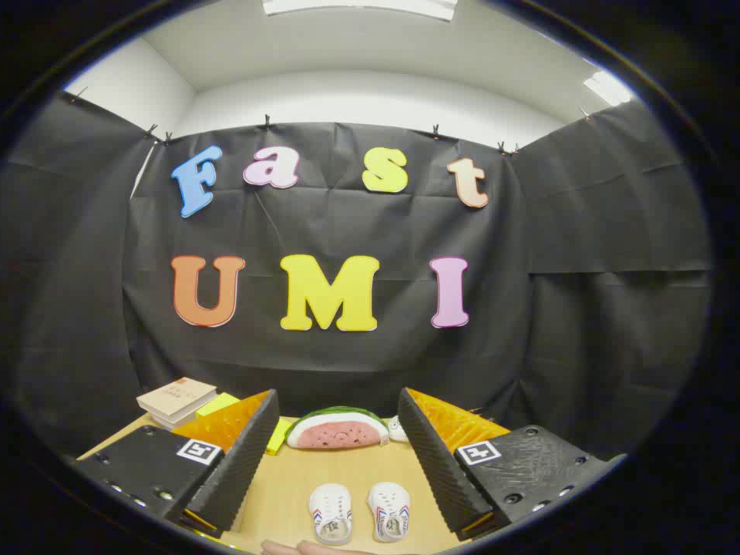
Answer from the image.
Can you tell how far the watermelon-slice plush located at (338,429) is from the camera? In millimetres, please.
Answer: About 547 mm.
Can you tell how far the book located at (178,398) is from the camera? In millimetres, please.
Answer: About 500 mm.
Can you tell how far the point at (206,303) is from the camera? In millimetres, please.
Answer: About 790 mm.
